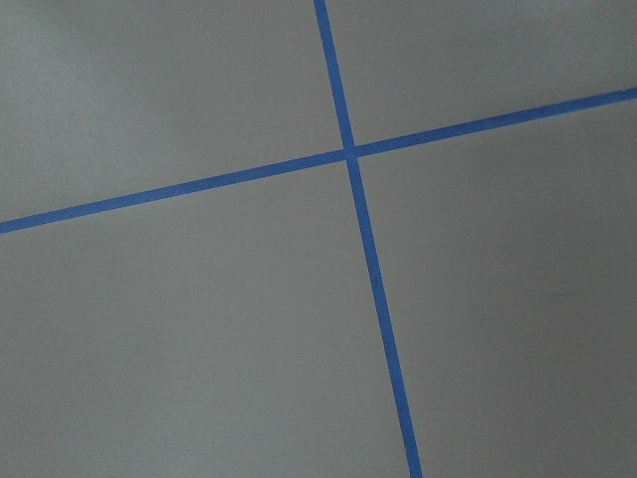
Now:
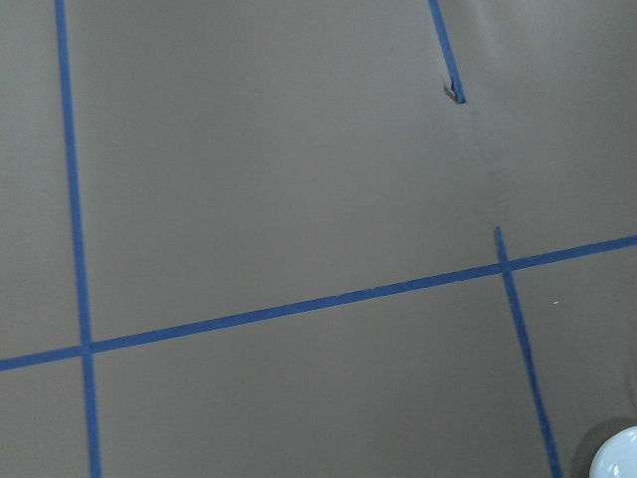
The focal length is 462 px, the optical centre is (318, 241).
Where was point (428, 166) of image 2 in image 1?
out of view
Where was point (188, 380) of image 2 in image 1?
[455, 186]
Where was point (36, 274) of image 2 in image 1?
[285, 78]
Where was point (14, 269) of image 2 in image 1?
[262, 74]
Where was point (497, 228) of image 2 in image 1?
out of view
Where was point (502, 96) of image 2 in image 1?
out of view
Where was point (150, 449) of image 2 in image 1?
[419, 254]
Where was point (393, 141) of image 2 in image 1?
out of view
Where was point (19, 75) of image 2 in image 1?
out of view
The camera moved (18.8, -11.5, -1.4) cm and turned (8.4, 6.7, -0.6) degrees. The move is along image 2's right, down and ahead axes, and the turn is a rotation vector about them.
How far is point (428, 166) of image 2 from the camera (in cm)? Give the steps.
Match in image 1: out of view, so can't triangulate
Depth by eye ≈ 46.9 cm
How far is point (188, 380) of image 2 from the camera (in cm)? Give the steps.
Match in image 1: (455, 186)
Lens distortion: small
With the camera's turn undone = (455, 186) rotated by (-8.4, -6.7, 0.6) degrees = (397, 256)
Parallax in x = 397 - 188 = 209 px
Pixels from centre = 397 - 318 = 79 px
Depth = (focal length · move right - pixels from centre · move ahead) / parallax = (462 · 18.8 - 79 · (-1.4)) / 209 = (8685.6 - (-110.6)) / 209 = 8796.2 / 209 = 42.1 cm
